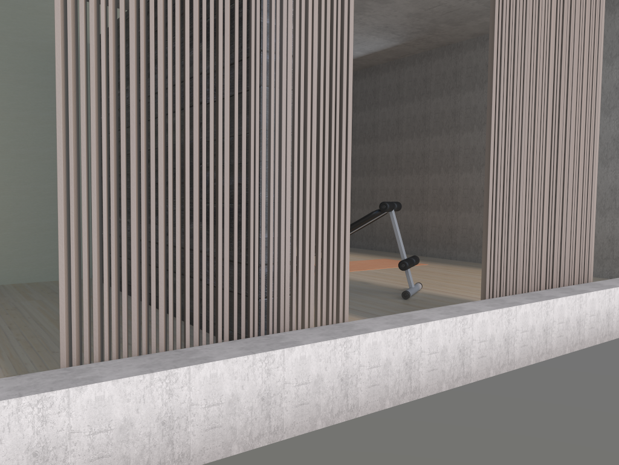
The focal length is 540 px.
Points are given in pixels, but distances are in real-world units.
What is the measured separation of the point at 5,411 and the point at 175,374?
432 millimetres

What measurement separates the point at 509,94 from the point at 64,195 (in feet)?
7.27

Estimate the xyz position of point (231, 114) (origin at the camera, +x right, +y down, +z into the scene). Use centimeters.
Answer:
(-40, -60, 273)

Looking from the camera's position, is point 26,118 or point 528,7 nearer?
point 528,7

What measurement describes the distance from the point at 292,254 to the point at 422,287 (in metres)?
2.89

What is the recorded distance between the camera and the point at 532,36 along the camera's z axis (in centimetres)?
288

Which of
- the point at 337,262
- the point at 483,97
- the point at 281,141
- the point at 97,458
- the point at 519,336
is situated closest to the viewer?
the point at 97,458

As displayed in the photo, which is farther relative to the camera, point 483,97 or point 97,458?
point 483,97

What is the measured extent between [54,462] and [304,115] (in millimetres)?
1406

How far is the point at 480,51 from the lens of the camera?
6524 mm

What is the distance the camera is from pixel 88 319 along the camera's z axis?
1613mm

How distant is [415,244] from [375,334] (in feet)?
18.3

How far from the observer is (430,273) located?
559cm

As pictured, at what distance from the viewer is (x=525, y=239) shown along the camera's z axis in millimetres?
2945

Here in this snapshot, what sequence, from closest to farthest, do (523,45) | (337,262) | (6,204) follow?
(337,262)
(523,45)
(6,204)

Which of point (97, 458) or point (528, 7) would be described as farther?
point (528, 7)

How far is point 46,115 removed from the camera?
15.4 ft

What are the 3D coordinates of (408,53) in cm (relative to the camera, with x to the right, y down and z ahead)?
(135, -245, 734)

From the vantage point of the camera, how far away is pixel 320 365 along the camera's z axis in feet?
6.15

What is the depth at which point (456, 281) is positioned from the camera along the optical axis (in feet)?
16.7

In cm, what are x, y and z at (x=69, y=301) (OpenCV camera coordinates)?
(-72, 21, 160)

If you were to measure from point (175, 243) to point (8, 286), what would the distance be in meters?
2.06

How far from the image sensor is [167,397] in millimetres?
1547
